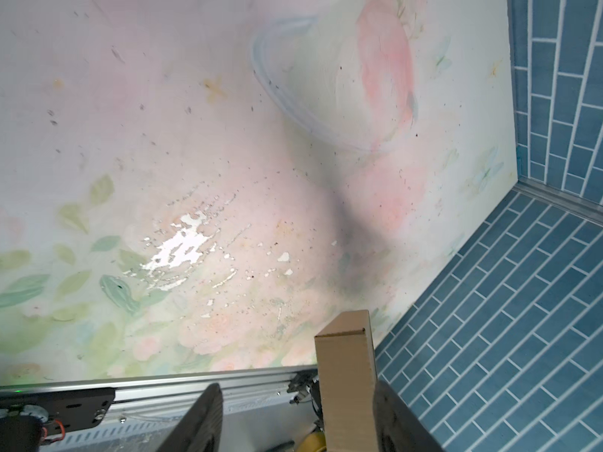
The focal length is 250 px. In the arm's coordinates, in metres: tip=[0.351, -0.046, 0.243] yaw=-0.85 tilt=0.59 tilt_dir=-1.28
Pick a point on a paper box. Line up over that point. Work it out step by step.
Paper box: at (346, 364)
Spot straight below the gripper: (166, 161)
Error right in the image: about 0.063 m
Error up in the image: about -0.092 m
Image right, in the arm's axes = (cos(yaw), sin(yaw)) = (cos(-0.85), sin(-0.85)) = (0.660, -0.751)
Image up, in the arm's axes = (-sin(yaw), cos(yaw)) = (0.751, 0.660)
Move = error right * image right + error up * image up = 0.063 * (0.660, -0.751) + (-0.092) * (0.751, 0.660) = (-0.028, -0.108) m
Target = tip + move = (0.351, -0.046) + (-0.028, -0.108) = (0.323, -0.154) m
Distance to move = sqrt((-0.028)^2 + (-0.108)^2) = 0.112 m
Lined up to begin with (within 0.02 m)? 0.112 >= 0.02, so no
